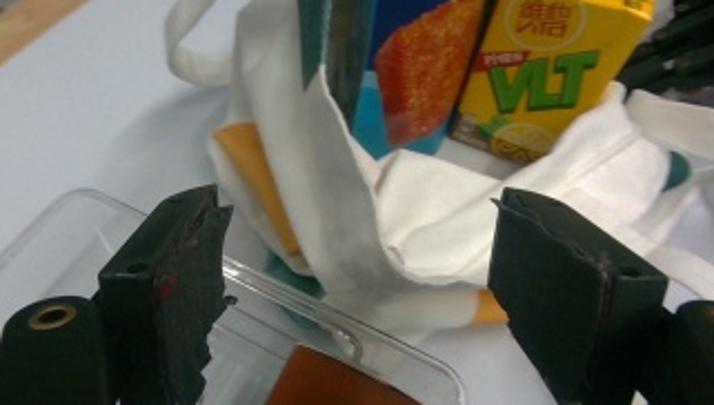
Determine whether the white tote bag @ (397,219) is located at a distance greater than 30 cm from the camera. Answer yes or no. no
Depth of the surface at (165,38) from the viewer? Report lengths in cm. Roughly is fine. 24
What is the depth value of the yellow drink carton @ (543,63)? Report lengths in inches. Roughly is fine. 10
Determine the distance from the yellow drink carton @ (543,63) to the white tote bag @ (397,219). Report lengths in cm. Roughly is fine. 12
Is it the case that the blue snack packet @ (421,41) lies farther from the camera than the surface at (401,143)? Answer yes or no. no
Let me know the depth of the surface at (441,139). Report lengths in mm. 297
